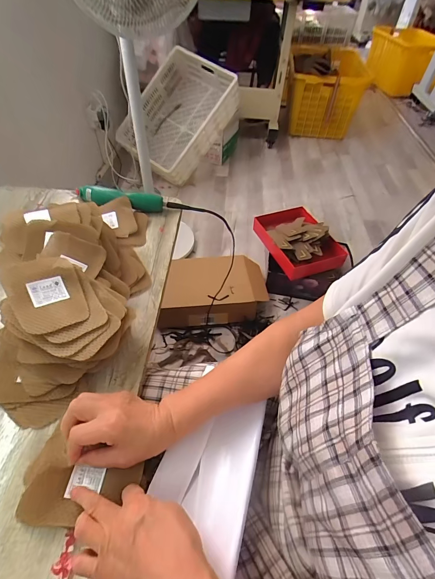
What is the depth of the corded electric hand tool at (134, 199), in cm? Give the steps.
Edges: (77, 193), (163, 205)
True size across the line of sight ≈ 19.8 cm
Apparent size = sqrt((163 - 77)^2 + (205 - 193)^2) = 87 px
Focal length ≈ 310 px
Depth = focal length * true size / apparent size = 310 * 19.8 / 87 = 70.6 cm
